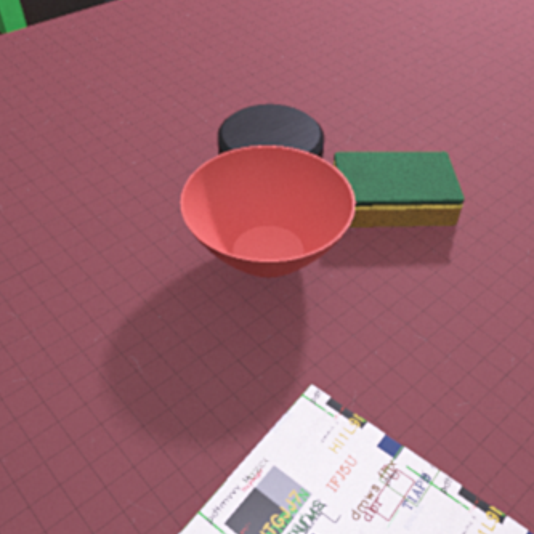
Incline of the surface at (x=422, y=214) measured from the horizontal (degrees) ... 88
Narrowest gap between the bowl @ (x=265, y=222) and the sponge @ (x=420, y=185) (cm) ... 1.6
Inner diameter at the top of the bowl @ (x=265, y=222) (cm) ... 11.0
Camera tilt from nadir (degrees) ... 43
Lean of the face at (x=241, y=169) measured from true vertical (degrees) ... 27
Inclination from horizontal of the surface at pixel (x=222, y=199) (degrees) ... 56
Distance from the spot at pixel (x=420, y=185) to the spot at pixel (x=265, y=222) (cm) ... 11.9
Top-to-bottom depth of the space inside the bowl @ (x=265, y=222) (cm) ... 4.9
